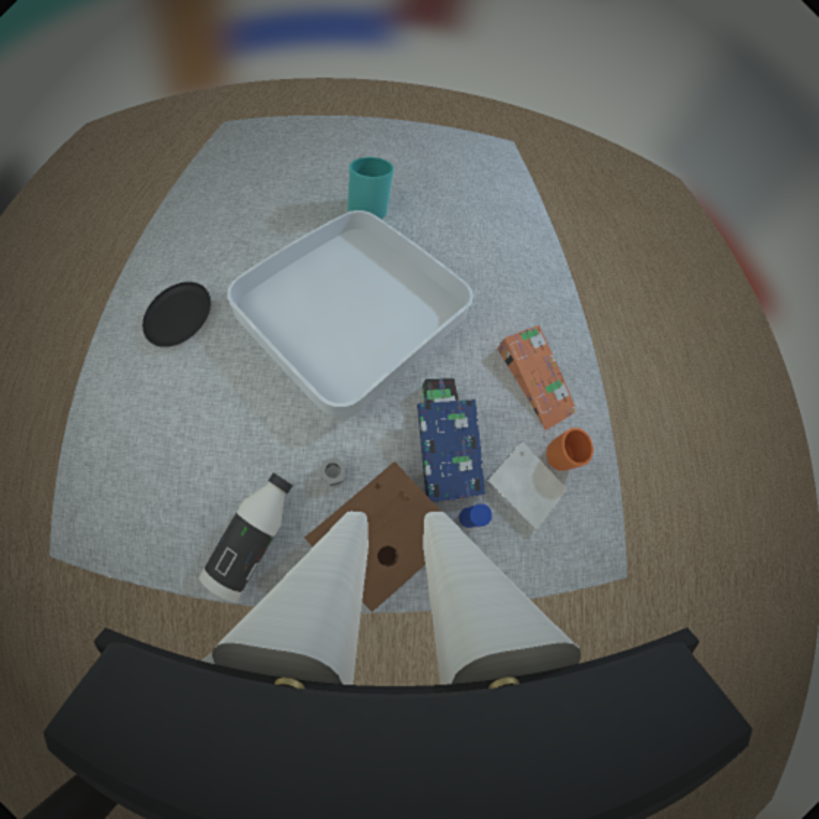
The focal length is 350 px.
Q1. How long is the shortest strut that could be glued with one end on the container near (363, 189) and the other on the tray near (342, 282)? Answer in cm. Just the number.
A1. 2.2

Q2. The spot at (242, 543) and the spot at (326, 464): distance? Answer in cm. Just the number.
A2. 14.7

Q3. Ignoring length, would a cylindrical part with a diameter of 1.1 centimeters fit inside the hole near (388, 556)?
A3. yep

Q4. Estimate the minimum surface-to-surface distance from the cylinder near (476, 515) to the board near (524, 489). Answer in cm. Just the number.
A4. 3.8

